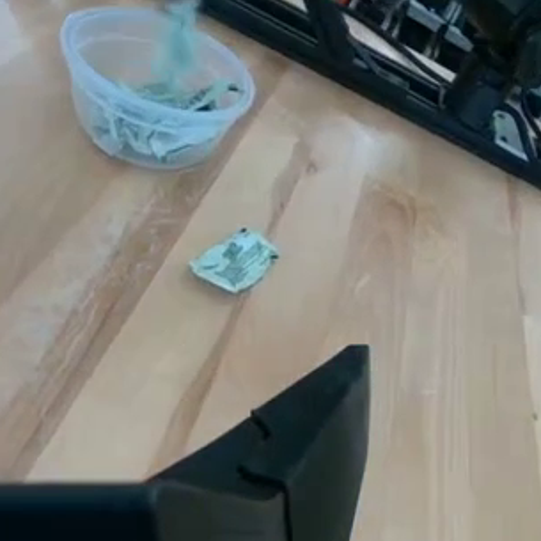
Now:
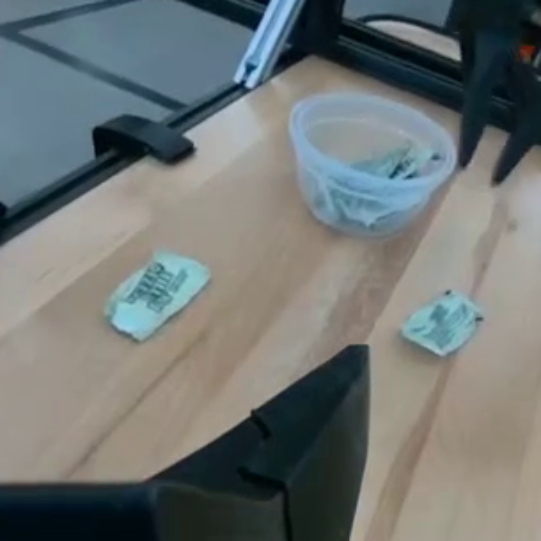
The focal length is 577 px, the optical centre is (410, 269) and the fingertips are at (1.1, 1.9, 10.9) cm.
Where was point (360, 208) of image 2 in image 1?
[151, 139]
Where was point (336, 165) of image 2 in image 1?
[122, 92]
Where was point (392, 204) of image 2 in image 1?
[186, 137]
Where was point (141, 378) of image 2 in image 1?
out of view
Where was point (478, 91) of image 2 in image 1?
[281, 23]
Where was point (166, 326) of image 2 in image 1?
out of view
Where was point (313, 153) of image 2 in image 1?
[91, 74]
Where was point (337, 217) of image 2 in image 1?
[122, 146]
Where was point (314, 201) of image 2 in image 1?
[94, 128]
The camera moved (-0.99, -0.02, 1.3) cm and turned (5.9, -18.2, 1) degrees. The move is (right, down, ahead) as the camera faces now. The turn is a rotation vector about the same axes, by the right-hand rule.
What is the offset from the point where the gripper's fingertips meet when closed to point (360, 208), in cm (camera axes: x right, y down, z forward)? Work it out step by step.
Match in image 1: (151, 139)
Lens distortion: small, but the point shifts too little to triangulate reliably
Estimated depth ≈ 34.4 cm
Right of the camera = (x - centre x) * depth / focal length = (360 - 410) * 34.4 / 577 = -3.0 cm
Down from the camera = (y - centre y) * depth / focal length = (208 - 269) * 34.4 / 577 = -3.6 cm
Offset = (right, down, depth) - fingertips = (-3.0, -3.6, 34.4) - (1.1, 1.9, 10.9) = (-4.1, -5.5, 23.5) cm
Is that point where the fingertips would close? no
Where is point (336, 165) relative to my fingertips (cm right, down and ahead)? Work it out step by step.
Match in image 1: (122, 92)
Lens distortion: small, but the point shifts too little to triangulate reliably
Estimated depth ≈ 32.2 cm
Right of the camera = (x - centre x) * depth / focal length = (336 - 410) * 32.2 / 577 = -4.1 cm
Down from the camera = (y - centre y) * depth / focal length = (165 - 269) * 32.2 / 577 = -5.8 cm
Offset = (right, down, depth) - fingertips = (-4.1, -5.8, 32.2) - (1.1, 1.9, 10.9) = (-5.2, -7.7, 21.3) cm
Is that point where the fingertips would close? no
